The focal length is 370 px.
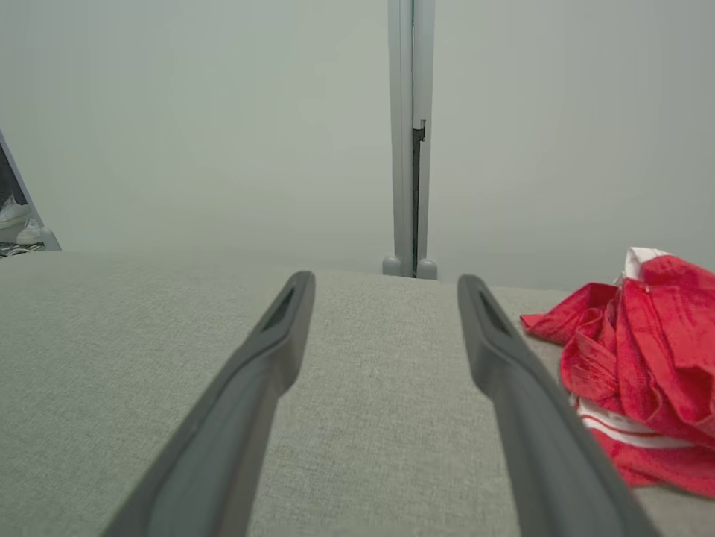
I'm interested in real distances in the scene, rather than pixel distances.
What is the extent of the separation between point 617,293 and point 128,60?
2.874ft

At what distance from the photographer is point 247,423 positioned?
0.066 meters

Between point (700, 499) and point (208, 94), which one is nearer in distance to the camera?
point (700, 499)

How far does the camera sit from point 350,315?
1.178 ft

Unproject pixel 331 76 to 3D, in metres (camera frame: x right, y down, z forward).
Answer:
(-0.043, -0.317, 0.598)

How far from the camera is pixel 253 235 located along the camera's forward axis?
0.817 m

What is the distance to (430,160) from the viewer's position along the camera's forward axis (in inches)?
24.23

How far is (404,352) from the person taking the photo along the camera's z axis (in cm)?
30.4

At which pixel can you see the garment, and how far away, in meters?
[698,380], 0.180 meters

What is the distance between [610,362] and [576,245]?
0.442m

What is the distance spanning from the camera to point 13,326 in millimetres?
385

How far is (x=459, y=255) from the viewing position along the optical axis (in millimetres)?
686

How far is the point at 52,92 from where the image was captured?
799mm

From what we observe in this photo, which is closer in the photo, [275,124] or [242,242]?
[275,124]

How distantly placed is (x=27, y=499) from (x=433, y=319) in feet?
1.014

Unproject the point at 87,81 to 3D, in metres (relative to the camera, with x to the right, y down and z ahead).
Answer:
(-0.545, -0.377, 0.757)

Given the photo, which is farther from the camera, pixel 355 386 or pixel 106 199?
pixel 106 199

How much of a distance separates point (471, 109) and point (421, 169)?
12.7cm
